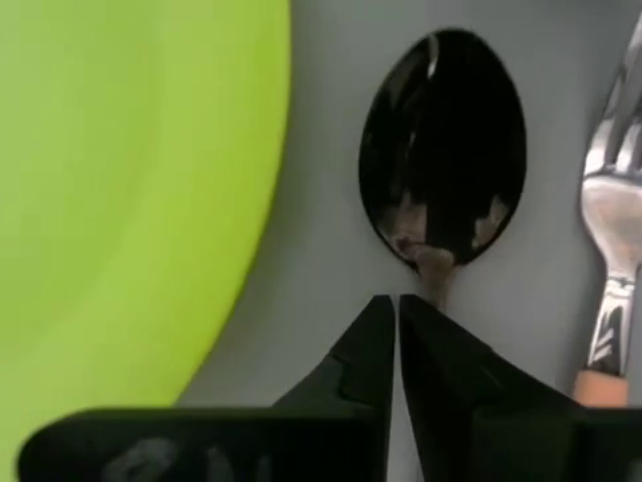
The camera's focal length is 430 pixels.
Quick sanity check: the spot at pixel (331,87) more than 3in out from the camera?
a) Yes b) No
a
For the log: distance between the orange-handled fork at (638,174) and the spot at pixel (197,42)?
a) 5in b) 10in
a
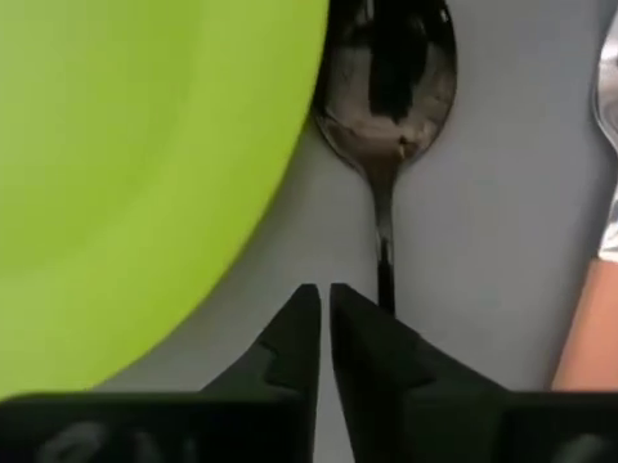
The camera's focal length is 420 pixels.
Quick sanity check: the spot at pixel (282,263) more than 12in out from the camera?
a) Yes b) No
b
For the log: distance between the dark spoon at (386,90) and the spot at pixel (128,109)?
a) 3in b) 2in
a
